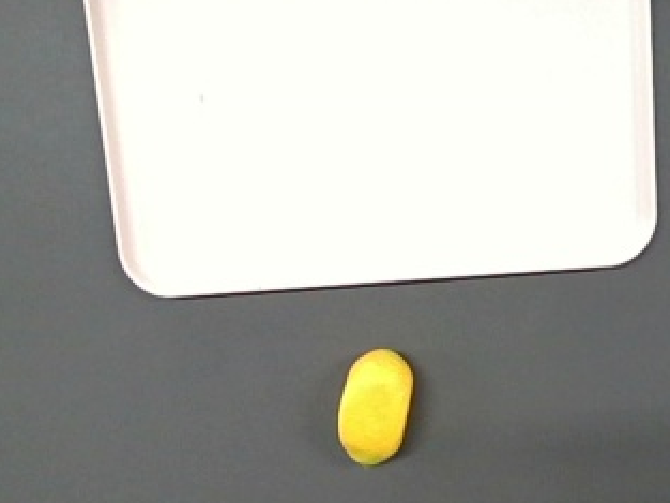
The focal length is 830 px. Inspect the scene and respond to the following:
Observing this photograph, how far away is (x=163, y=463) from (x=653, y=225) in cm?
40.5

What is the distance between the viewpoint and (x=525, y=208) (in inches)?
23.24

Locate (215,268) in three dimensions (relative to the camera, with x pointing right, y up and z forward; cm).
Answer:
(-8.6, -1.4, 62.3)

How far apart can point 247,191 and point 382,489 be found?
24.2 centimetres

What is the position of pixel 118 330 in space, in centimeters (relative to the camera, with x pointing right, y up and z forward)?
(-15.9, -6.0, 63.7)

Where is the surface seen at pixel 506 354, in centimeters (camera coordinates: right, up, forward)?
(12.6, -7.5, 60.0)

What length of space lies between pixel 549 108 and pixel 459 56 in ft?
0.236

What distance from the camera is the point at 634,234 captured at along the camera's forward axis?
1.890 ft

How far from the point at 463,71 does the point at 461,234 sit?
0.370 feet

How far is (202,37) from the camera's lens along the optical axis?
61.6cm

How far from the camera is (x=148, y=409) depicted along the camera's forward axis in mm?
638

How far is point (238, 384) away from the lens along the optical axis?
627 millimetres

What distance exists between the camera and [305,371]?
24.54 inches

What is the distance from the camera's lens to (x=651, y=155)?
0.571m

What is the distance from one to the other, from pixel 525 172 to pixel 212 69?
9.09 inches

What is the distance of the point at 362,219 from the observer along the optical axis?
24.17 inches

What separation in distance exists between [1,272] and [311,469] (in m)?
0.270

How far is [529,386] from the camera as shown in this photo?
0.598 metres
